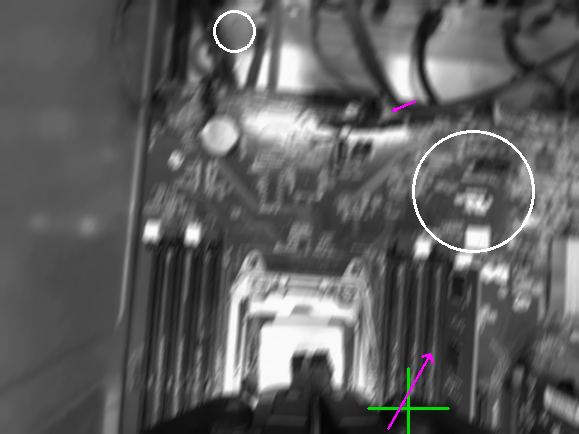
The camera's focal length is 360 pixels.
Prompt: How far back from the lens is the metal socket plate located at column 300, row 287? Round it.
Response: 0.19 m

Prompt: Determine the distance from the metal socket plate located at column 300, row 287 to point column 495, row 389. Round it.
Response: 0.12 m

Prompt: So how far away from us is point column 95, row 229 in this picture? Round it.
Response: 0.16 m

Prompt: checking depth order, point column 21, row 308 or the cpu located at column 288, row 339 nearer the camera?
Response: point column 21, row 308

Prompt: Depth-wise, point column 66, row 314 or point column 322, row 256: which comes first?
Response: point column 66, row 314

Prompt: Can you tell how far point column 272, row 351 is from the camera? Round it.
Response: 0.18 m

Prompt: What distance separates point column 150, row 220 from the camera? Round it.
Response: 0.20 m

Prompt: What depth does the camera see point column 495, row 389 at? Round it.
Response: 0.19 m

